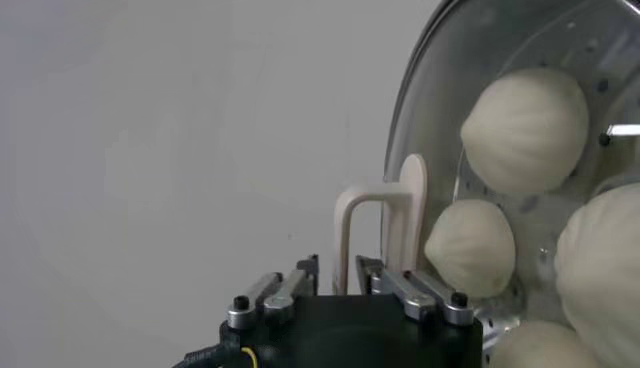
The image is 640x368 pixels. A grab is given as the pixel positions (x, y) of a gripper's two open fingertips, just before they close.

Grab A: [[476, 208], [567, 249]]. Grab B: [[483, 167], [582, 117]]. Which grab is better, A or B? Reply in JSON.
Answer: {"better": "B", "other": "misses"}

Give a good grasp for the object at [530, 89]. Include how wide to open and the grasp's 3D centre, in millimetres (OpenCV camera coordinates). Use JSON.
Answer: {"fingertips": [[502, 200], [532, 56]], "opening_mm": 88, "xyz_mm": [121, -35, 202]}

